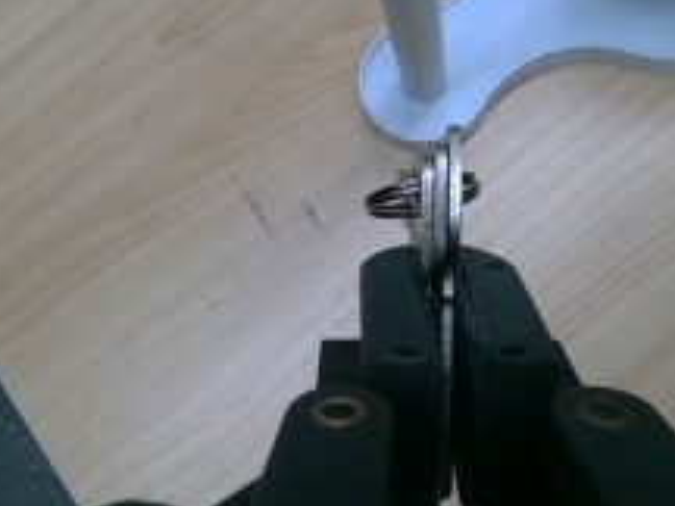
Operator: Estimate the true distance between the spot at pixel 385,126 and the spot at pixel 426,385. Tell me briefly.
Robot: ~232 millimeters
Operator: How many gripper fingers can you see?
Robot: two
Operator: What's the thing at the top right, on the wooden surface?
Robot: a light grey base with a post
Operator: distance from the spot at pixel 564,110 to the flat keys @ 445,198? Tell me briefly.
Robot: ~224 millimeters
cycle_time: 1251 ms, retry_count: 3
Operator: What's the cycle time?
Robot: 1251 ms
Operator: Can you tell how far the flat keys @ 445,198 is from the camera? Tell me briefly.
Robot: Estimated at 101 millimeters.
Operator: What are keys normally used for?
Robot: They're used to lock and unlock things like doors.
